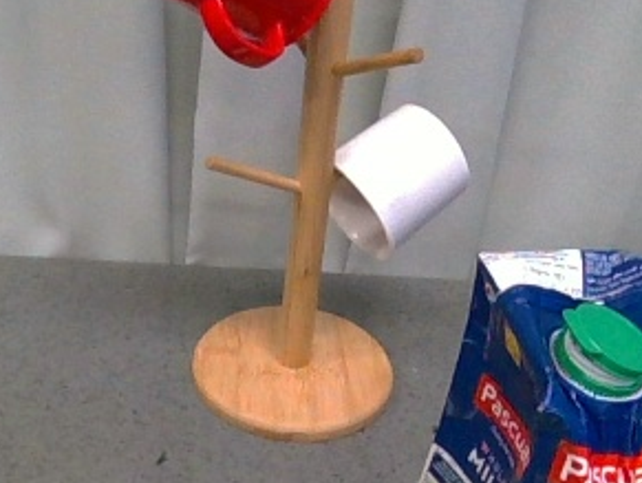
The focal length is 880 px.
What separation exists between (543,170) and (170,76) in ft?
0.94

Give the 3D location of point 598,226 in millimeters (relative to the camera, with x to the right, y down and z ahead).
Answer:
(213, -10, 712)

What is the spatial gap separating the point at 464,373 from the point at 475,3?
0.34 m

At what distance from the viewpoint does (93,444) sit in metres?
0.50

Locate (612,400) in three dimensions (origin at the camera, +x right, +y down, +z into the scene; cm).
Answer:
(9.2, 5.1, 28.6)

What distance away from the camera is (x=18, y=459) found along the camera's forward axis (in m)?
0.48

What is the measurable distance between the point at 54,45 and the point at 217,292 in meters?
0.21

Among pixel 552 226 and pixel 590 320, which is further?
pixel 552 226

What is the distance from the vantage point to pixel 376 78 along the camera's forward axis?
25.08 inches

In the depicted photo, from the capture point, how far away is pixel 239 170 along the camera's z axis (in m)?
0.49

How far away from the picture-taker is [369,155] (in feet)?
1.68

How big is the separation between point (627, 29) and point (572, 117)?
0.07 meters

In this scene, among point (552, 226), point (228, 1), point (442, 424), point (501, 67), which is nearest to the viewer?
point (442, 424)

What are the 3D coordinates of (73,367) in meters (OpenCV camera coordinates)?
(-0.162, 0.082, 0.561)

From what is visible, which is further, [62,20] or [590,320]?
[62,20]

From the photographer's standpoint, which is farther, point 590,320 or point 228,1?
point 228,1

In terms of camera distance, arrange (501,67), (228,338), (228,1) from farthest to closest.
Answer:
(501,67) > (228,338) > (228,1)

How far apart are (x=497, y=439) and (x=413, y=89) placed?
355 mm

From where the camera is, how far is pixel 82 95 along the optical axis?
24.54 inches

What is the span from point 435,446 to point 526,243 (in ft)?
1.21

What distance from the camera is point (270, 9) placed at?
414 millimetres

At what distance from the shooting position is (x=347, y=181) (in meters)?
0.53

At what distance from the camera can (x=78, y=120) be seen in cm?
63.2
